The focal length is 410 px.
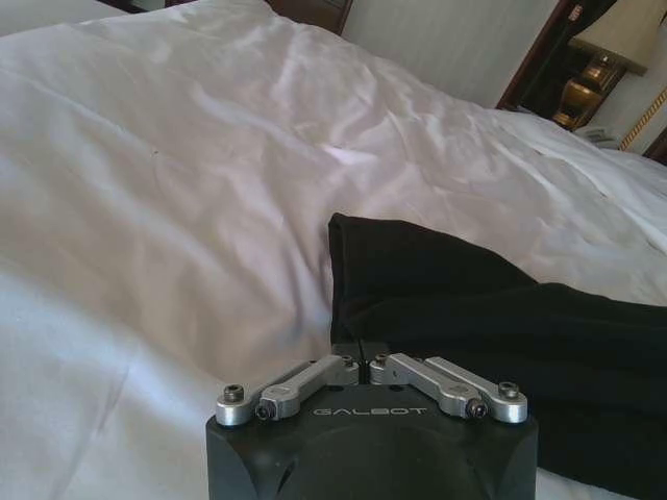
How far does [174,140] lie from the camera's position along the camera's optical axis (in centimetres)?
35.6

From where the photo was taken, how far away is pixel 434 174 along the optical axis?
568 millimetres

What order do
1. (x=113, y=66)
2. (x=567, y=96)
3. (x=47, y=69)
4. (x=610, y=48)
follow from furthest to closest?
(x=567, y=96) > (x=610, y=48) > (x=113, y=66) > (x=47, y=69)

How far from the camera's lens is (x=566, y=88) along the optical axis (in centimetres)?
239.4

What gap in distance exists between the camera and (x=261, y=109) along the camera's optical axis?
1.833 feet

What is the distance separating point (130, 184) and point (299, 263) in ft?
0.417

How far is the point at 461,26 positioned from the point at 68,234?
3.728 m

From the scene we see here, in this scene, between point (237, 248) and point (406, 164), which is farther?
point (406, 164)

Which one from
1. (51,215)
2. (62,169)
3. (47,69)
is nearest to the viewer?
(51,215)

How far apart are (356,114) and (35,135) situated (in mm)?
524

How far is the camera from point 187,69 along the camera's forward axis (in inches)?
20.23

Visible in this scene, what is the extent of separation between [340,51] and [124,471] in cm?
126.5

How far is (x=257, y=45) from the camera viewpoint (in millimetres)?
820

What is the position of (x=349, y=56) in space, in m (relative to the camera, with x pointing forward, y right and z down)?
(1.186, 0.043, -0.577)

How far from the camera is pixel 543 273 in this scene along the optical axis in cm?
46.4

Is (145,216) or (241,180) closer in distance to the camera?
(145,216)

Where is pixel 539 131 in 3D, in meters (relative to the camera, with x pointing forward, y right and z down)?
(1.369, 0.686, -0.416)

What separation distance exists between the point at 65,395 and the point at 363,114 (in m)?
0.647

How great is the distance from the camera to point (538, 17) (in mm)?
3243

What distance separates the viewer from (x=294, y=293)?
0.279 m

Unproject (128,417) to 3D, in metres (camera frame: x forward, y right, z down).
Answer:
(0.161, -0.081, 0.064)

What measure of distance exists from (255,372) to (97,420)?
0.265ft

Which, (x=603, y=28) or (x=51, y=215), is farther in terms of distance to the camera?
(x=603, y=28)
